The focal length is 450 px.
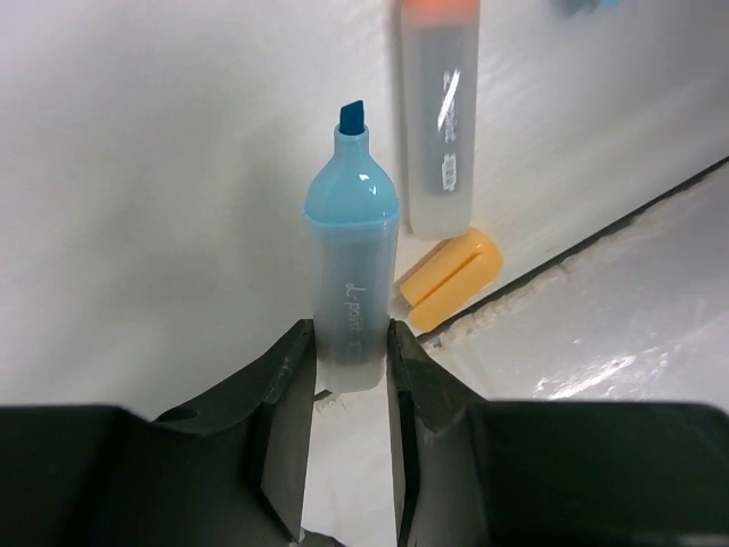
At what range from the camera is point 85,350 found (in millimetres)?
174

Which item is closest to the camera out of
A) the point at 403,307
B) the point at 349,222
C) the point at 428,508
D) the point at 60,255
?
the point at 428,508

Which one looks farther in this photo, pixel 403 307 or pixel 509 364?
pixel 509 364

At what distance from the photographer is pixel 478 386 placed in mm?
227

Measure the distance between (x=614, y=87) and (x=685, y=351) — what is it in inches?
6.85

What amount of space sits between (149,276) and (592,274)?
0.189m

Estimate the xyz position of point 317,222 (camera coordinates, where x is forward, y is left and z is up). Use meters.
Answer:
(0.103, 0.012, 0.013)

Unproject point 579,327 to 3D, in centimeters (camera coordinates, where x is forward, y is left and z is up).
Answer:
(22.2, -10.6, -2.4)

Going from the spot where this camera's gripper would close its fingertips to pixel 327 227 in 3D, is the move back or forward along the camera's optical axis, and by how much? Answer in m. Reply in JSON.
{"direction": "back", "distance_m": 0.047}

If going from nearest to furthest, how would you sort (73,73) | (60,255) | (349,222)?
(349,222) < (73,73) < (60,255)

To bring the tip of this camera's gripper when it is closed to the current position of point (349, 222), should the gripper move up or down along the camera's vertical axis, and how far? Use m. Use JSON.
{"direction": "up", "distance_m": 0.029}

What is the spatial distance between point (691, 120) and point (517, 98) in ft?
0.260

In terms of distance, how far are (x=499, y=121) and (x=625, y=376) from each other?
0.181 metres

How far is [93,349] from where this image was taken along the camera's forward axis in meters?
0.175

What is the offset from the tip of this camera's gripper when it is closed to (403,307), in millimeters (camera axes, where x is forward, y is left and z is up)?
(44, -22, 4)

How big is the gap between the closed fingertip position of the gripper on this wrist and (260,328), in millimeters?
54

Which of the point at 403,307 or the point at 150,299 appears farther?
the point at 403,307

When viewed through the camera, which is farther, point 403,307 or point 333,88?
point 403,307

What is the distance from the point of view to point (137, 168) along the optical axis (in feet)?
0.466

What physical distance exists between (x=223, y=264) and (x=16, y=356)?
3.48 inches

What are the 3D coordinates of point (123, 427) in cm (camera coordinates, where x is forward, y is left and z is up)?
(3.8, 2.1, -1.3)

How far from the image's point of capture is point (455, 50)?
0.437 ft

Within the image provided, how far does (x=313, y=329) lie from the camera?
0.136m

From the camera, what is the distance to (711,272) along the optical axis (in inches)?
8.77

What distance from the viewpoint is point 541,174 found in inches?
6.90

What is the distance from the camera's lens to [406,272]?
18.5 centimetres

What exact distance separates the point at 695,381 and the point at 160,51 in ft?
1.084
